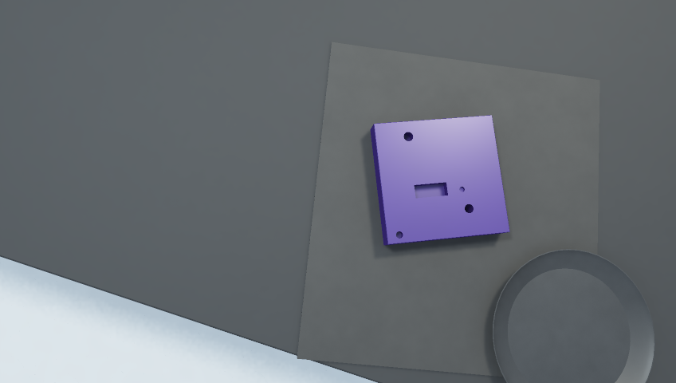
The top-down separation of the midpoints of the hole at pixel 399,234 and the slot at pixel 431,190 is 6.7 cm.
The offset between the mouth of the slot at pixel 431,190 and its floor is 1.1 cm.
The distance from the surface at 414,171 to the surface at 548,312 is 24.1 cm.
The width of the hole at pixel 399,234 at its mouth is 0.8 cm.
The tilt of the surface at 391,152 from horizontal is 0 degrees.
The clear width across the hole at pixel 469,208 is 1.1 cm.
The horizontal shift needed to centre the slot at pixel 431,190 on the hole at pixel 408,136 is 7.1 cm.
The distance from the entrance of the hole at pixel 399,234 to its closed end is 0.8 cm.
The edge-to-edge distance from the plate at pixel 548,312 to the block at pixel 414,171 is 4.3 cm.
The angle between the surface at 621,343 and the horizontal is 0 degrees.
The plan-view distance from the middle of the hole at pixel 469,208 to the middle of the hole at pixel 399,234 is 9.2 cm.
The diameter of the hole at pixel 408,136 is 1.2 cm.
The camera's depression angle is 79 degrees.
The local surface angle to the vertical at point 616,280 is 65 degrees.
